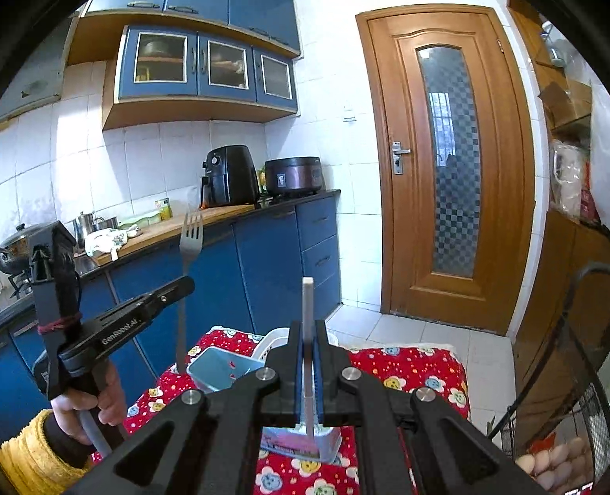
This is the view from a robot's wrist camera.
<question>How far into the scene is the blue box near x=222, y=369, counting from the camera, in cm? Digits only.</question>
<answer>30.4</answer>
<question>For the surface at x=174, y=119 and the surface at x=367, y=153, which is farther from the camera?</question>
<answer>surface at x=367, y=153</answer>
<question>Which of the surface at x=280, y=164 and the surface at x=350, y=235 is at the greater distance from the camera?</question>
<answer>surface at x=350, y=235</answer>
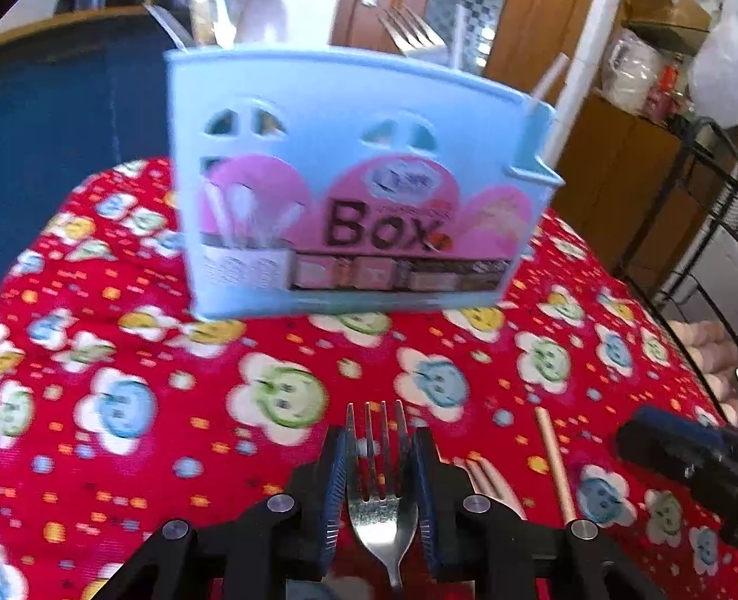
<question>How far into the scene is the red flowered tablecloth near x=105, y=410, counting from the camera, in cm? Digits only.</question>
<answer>11.6</answer>
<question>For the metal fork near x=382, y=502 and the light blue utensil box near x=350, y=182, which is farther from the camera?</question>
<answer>light blue utensil box</answer>
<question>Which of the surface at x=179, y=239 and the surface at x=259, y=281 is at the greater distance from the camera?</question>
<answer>surface at x=179, y=239</answer>
